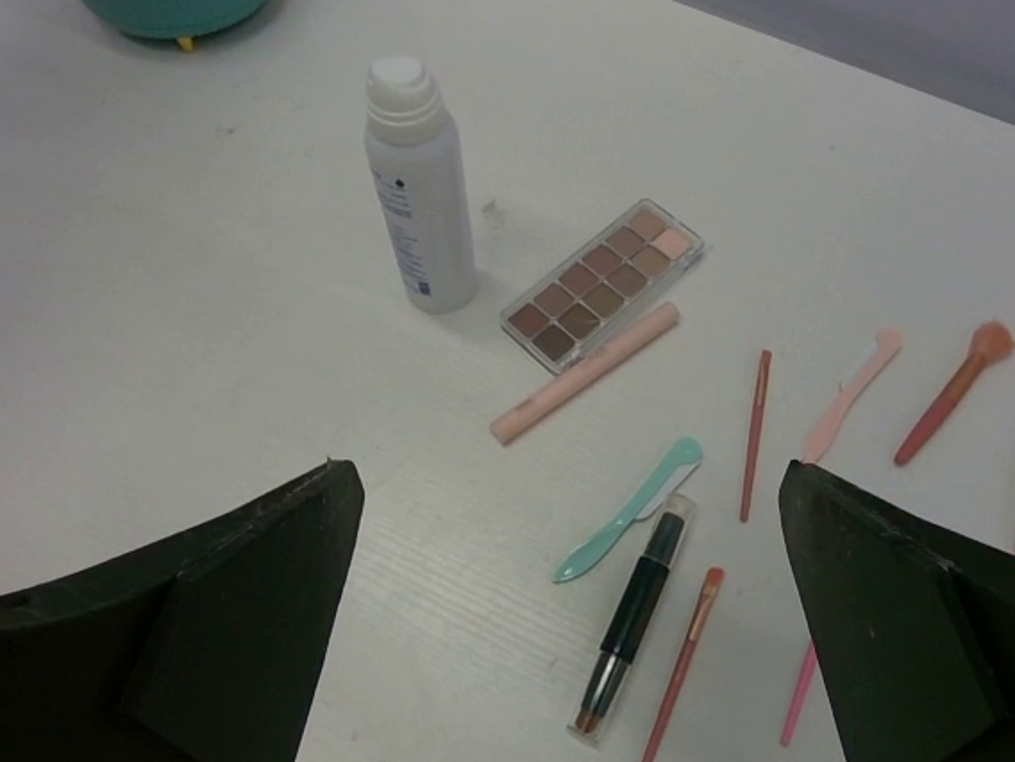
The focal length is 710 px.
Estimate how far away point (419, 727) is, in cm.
31.4
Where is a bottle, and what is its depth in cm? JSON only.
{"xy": [420, 203], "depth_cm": 33.1}
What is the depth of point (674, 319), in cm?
41.1
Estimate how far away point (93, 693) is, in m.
0.068
